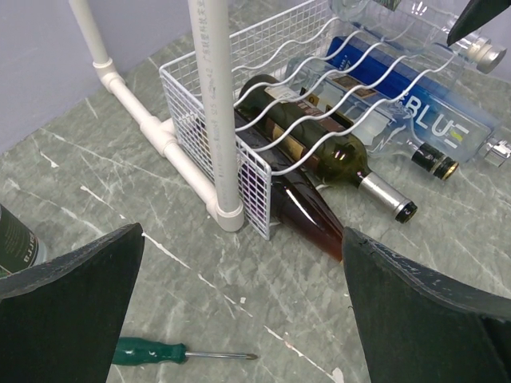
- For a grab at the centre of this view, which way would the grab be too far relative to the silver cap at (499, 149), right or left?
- Left.
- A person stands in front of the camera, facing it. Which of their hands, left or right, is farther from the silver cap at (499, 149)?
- Right.
